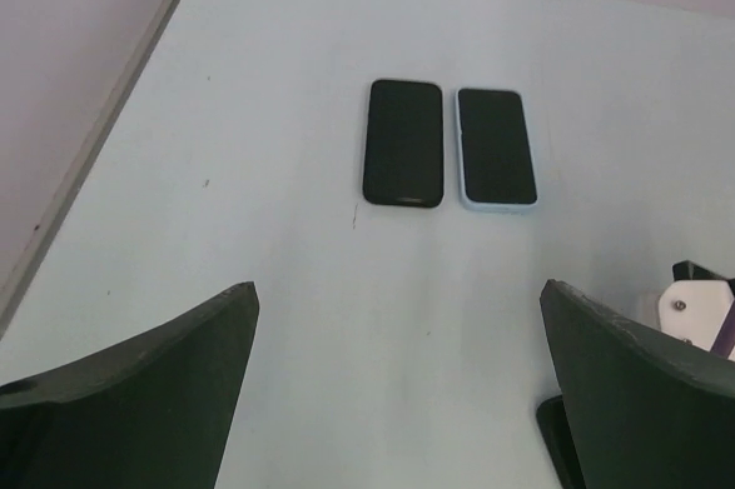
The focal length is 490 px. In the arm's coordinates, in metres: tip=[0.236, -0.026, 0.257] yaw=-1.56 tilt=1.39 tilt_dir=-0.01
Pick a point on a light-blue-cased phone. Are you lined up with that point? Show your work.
Light-blue-cased phone: pixel (497, 148)
Where the gripper would land if it went straight down: (371, 409)
Gap right in the picture ≈ 0.117 m
Gap up in the picture ≈ 0.244 m
Picture right, in the arm's axes = (cos(yaw), sin(yaw)) = (cos(-1.56), sin(-1.56)) = (0.011, -1.000)
Picture up, in the arm's axes = (-sin(yaw), cos(yaw)) = (1.000, 0.011)
Move = gap right × picture right + gap up × picture up = 0.117 × (0.011, -1.000) + 0.244 × (1.000, 0.011) = (0.245, -0.114) m
Target = tip + move = (0.236, -0.026) + (0.245, -0.114) = (0.481, -0.140) m
Distance to move = √(0.245² + (-0.114)²) = 0.270 m
Lined up (within 0.02 m)? 0.270 ≥ 0.02, so no
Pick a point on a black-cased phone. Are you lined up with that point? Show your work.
Black-cased phone: pixel (403, 140)
Where the gripper would land if it went straight down: (371, 409)
Gap right in the picture ≈ 0.024 m
Gap up in the picture ≈ 0.246 m
Picture right, in the arm's axes = (cos(yaw), sin(yaw)) = (cos(-1.56), sin(-1.56)) = (0.011, -1.000)
Picture up, in the arm's axes = (-sin(yaw), cos(yaw)) = (1.000, 0.011)
Move = gap right × picture right + gap up × picture up = 0.024 × (0.011, -1.000) + 0.246 × (1.000, 0.011) = (0.246, -0.021) m
Target = tip + move = (0.236, -0.026) + (0.246, -0.021) = (0.482, -0.047) m
Distance to move = √(0.246² + (-0.021)²) = 0.247 m
Lined up (within 0.02 m)? 0.247 ≥ 0.02, so no
